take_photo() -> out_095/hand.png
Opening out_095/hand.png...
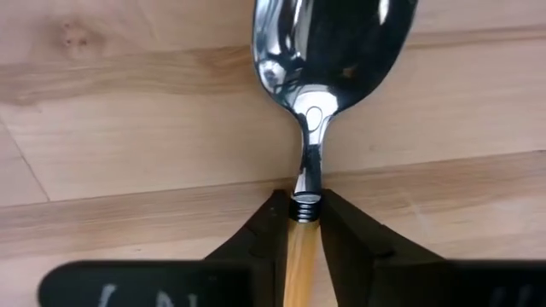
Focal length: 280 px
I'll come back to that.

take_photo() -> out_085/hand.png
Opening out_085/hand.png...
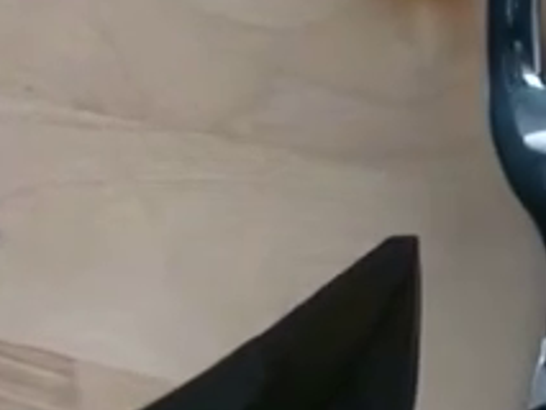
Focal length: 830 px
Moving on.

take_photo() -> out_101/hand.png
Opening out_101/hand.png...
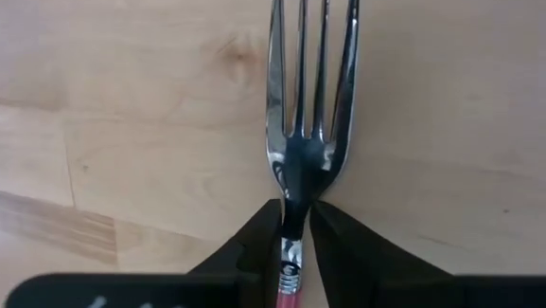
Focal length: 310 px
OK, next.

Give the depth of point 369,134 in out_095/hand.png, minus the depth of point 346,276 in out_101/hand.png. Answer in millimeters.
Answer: 25
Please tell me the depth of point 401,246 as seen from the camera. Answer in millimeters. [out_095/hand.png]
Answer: 61
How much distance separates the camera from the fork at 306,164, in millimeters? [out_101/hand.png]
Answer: 96
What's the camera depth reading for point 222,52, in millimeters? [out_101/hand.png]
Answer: 100
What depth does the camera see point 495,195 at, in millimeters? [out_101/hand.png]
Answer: 94
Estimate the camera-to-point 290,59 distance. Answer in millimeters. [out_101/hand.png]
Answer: 93
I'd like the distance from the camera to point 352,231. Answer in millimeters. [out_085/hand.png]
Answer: 122
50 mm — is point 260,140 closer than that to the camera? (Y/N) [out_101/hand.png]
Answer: N.
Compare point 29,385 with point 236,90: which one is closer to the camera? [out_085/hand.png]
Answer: point 236,90
